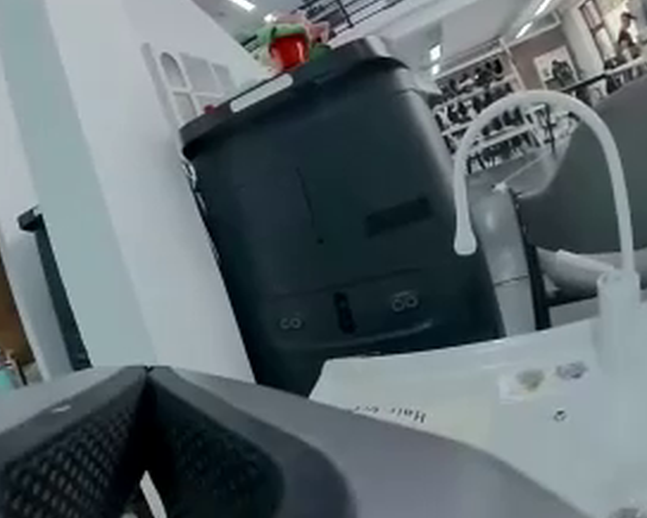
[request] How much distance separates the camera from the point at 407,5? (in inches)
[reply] 198.1 in
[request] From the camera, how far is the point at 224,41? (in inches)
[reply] 123.5 in
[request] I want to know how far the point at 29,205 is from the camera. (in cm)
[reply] 115.3 cm
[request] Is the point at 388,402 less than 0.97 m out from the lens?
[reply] yep
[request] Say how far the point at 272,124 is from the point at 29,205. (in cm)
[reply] 120.4 cm
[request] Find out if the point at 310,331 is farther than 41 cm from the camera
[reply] yep
